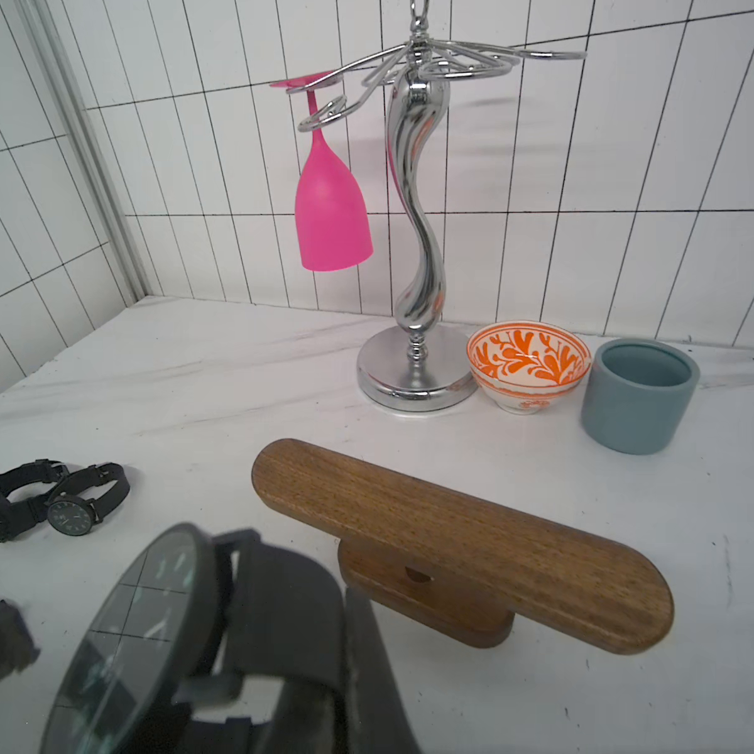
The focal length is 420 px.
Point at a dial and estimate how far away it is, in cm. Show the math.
Position in the image: (71, 519)
Edges: (49, 507), (90, 527)
Size in pixels = sqrt((90 - 49)**2 + (527 - 507)**2) = 46 px
True size ~ 4.0 cm
Distance from the camera = focal length * true size / size in pixels = 420 * 4.0 / 46 = 36.5 cm
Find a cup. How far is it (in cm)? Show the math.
Position in the image: (624, 415)
Edges: (614, 449), (657, 341)
Size in pixels = sqrt((657 - 614)**2 + (449 - 341)**2) = 116 px
True size ~ 10.0 cm
Distance from the camera = focal length * true size / size in pixels = 420 * 10.0 / 116 = 36.2 cm
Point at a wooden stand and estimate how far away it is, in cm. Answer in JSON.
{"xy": [461, 561], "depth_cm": 24.5}
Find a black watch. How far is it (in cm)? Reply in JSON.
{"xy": [4, 519], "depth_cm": 37.9}
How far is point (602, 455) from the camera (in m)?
0.39
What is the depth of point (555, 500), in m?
0.36
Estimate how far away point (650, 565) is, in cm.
22.1
